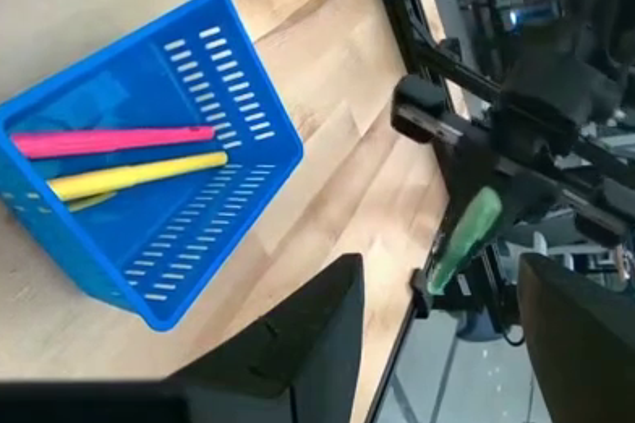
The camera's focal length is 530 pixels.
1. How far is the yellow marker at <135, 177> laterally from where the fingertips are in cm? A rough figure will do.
The sideways correction needed to align the end effector with the yellow marker at <135, 177> is 15 cm left.
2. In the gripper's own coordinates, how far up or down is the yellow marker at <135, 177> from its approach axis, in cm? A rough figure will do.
For the arm to point straight at the yellow marker at <135, 177>, its up/down shift in the end effector's frame is 3 cm down.
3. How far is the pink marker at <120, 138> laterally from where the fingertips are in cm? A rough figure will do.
The sideways correction needed to align the end effector with the pink marker at <120, 138> is 15 cm left.
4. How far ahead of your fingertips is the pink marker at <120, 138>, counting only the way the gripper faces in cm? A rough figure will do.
Along where the gripper points, the separation between its tips and the pink marker at <120, 138> is 17 cm.
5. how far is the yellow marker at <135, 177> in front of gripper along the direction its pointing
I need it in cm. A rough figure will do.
Projected onto the approach axis, the distance from the fingertips to the yellow marker at <135, 177> comes to 17 cm.
